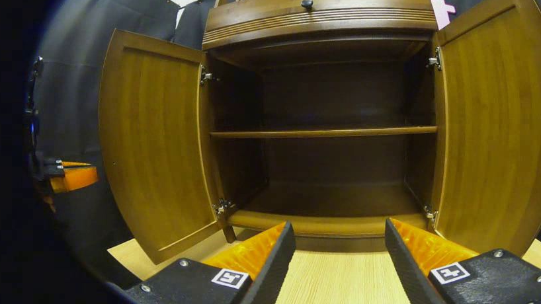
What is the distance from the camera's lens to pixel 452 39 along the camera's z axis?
219mm

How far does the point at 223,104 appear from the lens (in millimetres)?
614

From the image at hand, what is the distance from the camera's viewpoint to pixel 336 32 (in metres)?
0.368

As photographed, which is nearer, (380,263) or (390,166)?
(380,263)

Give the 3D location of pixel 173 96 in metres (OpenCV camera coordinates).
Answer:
(-0.231, -0.131, 0.438)

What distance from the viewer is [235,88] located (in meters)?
0.664

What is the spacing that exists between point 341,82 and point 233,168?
54.2 cm

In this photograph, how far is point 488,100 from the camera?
166mm

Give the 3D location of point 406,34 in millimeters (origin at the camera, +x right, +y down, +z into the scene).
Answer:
(274, -283, 315)

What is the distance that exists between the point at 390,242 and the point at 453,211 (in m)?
0.307

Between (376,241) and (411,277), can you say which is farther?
(376,241)

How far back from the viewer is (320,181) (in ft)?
2.860

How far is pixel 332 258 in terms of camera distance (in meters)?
0.500

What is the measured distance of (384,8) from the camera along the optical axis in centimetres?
30.3

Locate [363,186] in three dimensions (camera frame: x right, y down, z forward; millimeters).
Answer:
(361, 167, 782)

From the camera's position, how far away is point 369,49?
1.495 ft

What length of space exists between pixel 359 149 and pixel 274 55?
51.7 centimetres

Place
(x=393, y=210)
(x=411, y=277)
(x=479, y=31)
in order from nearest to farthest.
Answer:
(x=411, y=277)
(x=479, y=31)
(x=393, y=210)

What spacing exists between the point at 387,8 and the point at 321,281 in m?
0.725

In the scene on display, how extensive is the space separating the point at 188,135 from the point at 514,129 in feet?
2.009

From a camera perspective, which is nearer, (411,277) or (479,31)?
(411,277)

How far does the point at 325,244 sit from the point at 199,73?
25.30 inches

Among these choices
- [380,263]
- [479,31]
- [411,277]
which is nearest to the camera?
[411,277]
